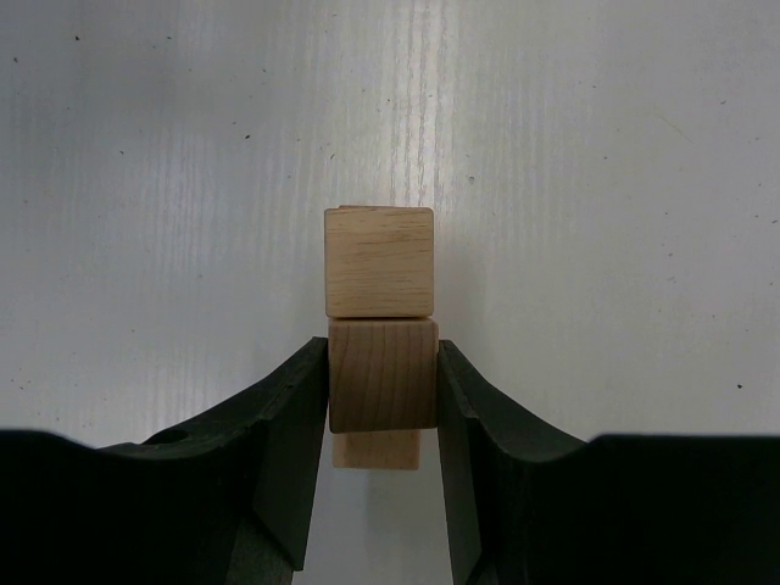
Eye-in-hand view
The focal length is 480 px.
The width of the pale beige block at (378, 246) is 29 mm.
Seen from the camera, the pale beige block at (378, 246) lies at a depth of 128 mm.
